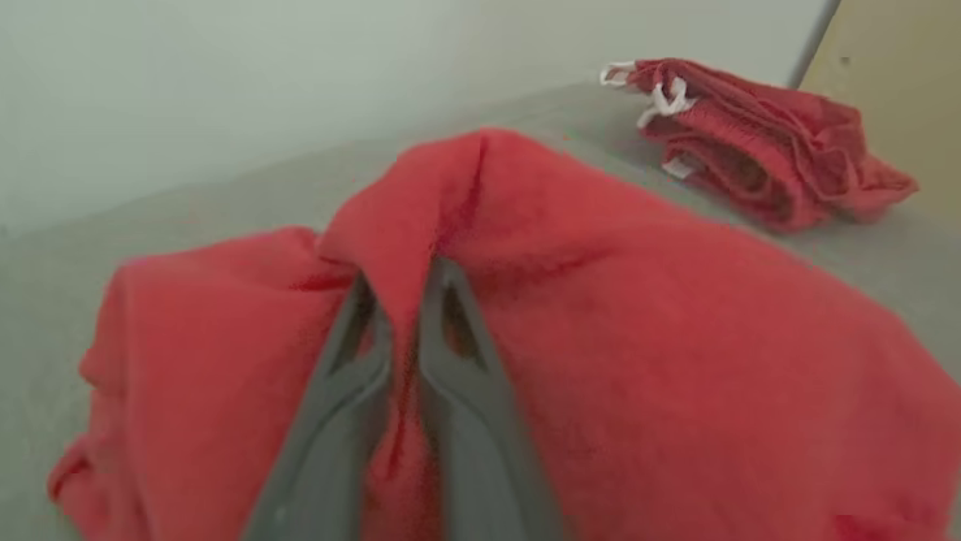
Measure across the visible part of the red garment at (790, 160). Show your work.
True size ≈ 16.8 cm
Opposite edges: (649, 122), (911, 193)
Size in pixels = √((911 − 649)² + (193 − 122)²) = 271 px
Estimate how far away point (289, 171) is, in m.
0.349
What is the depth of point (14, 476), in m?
0.175
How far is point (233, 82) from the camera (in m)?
0.484
